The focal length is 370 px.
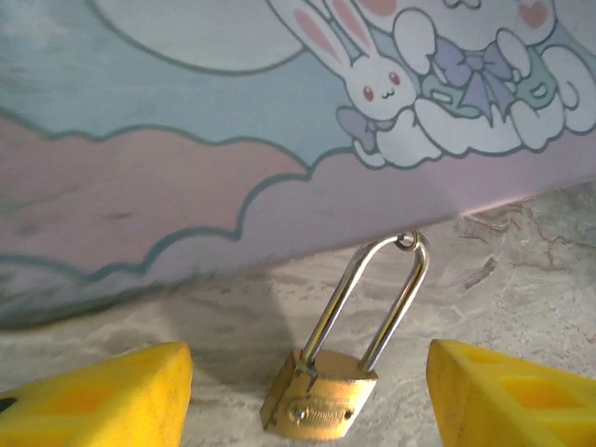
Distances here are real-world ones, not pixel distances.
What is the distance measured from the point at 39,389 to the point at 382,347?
8.6 cm

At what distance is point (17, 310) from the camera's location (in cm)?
3.3

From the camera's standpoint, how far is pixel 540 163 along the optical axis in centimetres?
6.9

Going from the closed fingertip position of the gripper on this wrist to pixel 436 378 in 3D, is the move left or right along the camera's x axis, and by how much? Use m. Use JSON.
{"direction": "right", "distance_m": 0.032}

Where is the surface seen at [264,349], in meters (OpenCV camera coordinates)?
(-0.010, 0.042, 0.122)

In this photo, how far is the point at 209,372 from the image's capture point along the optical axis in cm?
11.4

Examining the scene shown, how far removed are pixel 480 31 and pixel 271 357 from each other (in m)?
0.107

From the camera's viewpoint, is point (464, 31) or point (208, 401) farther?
point (208, 401)

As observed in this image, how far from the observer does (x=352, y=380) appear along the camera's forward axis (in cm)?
10.5

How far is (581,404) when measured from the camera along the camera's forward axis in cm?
6.1

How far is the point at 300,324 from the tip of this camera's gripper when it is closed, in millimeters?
36

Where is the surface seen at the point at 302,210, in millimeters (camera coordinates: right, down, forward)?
(1, -2, 47)

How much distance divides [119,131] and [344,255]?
4.33 inches

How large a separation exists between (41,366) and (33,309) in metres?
0.080

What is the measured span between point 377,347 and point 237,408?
4.9 cm

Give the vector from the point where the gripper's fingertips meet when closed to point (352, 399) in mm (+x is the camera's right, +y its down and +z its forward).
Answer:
(15, 17, 14)

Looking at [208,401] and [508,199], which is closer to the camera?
[508,199]

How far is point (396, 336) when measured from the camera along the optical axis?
0.147m

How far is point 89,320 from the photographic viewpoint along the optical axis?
101 mm

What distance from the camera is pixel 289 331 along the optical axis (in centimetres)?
12.7

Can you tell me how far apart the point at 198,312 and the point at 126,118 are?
8.5 centimetres

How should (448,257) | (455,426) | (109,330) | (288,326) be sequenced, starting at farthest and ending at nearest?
1. (448,257)
2. (288,326)
3. (109,330)
4. (455,426)

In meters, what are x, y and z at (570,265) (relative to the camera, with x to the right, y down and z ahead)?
(0.148, 0.023, 0.195)

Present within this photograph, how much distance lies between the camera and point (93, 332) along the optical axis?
3.98 inches

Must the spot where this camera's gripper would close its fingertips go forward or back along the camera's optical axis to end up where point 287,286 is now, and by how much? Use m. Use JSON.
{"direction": "forward", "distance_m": 0.036}

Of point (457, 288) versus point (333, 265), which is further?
point (457, 288)

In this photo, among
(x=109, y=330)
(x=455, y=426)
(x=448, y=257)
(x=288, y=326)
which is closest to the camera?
(x=455, y=426)
